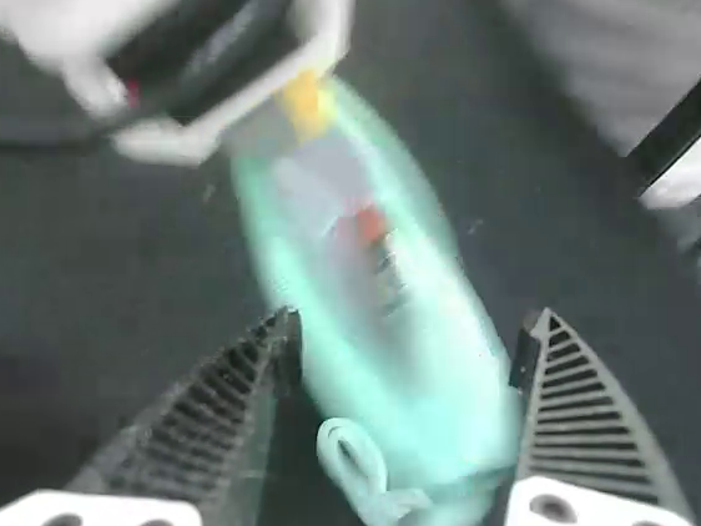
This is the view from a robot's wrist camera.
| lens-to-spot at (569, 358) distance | 111 mm |
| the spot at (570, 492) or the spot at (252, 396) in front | the spot at (570, 492) |
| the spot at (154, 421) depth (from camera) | 95 mm |
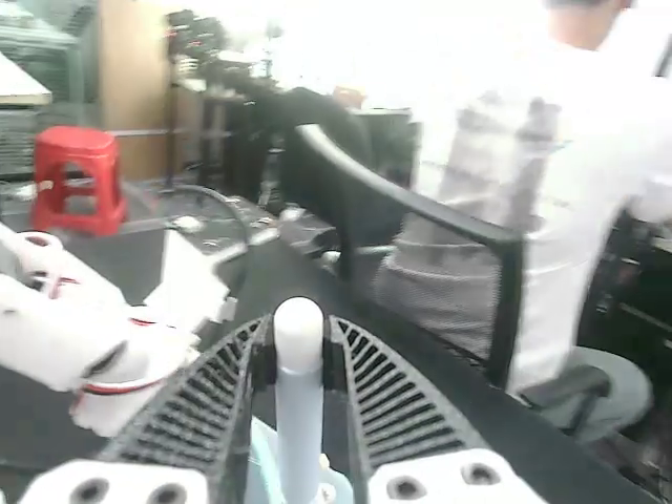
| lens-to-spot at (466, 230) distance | 612 mm |
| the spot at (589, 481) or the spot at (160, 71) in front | the spot at (589, 481) |
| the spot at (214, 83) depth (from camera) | 2427 mm |
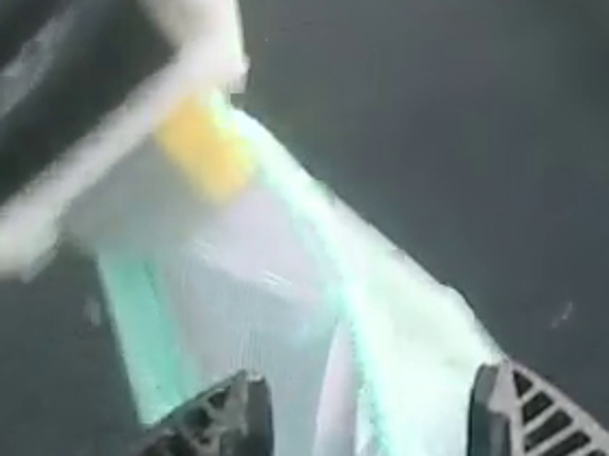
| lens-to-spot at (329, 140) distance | 422 mm |
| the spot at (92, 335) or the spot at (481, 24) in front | the spot at (92, 335) |
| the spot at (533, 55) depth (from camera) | 504 mm |
